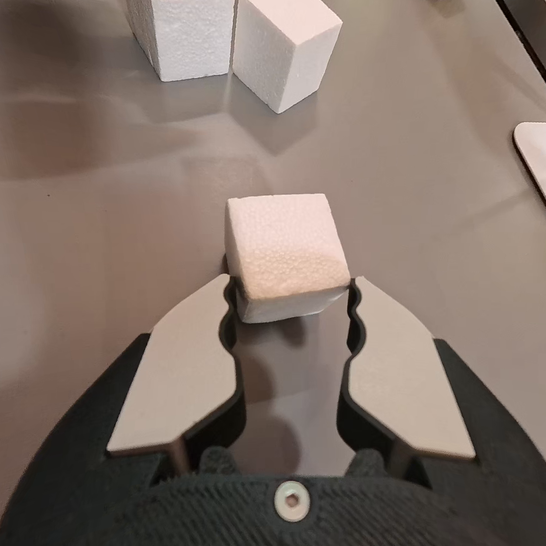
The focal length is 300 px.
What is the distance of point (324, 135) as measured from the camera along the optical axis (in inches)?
9.18

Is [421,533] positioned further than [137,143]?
No

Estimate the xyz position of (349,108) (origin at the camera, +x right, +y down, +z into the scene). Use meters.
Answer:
(0.064, -0.133, 0.250)

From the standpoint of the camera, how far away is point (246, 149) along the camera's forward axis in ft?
0.695

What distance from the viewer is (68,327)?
0.485 ft

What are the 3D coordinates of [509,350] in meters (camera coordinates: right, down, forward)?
(0.168, 0.055, 0.195)

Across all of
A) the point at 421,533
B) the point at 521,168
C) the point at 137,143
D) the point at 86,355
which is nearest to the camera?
the point at 421,533

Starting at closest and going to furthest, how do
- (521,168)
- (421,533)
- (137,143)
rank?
(421,533)
(137,143)
(521,168)

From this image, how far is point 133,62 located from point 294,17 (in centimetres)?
11.0

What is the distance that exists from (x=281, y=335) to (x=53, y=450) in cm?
11.7

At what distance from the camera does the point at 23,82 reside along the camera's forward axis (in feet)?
0.638

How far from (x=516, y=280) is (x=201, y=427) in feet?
0.857

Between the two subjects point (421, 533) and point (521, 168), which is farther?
point (521, 168)

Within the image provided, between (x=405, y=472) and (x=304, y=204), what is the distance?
0.112 m

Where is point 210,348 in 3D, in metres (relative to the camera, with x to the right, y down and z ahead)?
(-0.018, 0.022, 0.087)

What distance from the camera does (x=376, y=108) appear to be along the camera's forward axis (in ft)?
0.848

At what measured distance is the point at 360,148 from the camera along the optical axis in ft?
0.775

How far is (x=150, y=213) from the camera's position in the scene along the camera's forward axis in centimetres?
17.9

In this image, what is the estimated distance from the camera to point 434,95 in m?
0.285

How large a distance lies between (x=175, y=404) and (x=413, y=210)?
21.7 cm

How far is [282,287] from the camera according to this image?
12.5 centimetres

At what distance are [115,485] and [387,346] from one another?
0.073m
